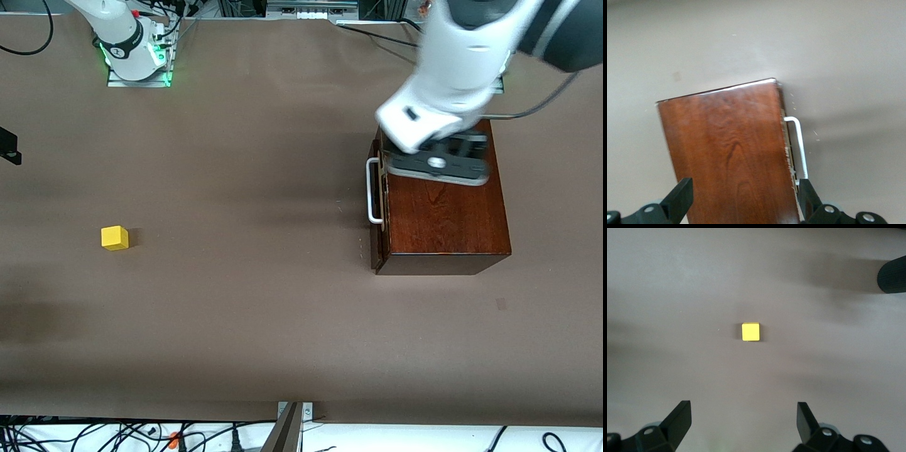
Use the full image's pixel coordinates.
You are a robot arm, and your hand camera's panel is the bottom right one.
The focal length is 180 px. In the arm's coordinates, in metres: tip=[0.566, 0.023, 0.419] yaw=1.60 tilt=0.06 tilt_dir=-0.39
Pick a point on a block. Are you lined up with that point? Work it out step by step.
Block: at (751, 331)
Where the gripper would land: (755, 340)
Gap right in the image ≈ -0.011 m
Gap up in the image ≈ 0.026 m
Image right, in the arm's axes = (cos(yaw), sin(yaw)) = (cos(1.60), sin(1.60)) = (-0.029, 1.000)
Image up, in the arm's axes = (-sin(yaw), cos(yaw)) = (-1.000, -0.029)
Move = gap right · image right + gap up · image up = -0.011 · (-0.029, 1.000) + 0.026 · (-1.000, -0.029) = (-0.026, -0.012) m
New position = tip + move = (0.566, 0.023) + (-0.026, -0.012) = (0.540, 0.011) m
Length of the move = √((-0.026)² + (-0.012)²) = 0.029 m
Lined up (within 0.02 m)? 0.029 ≥ 0.02, so no
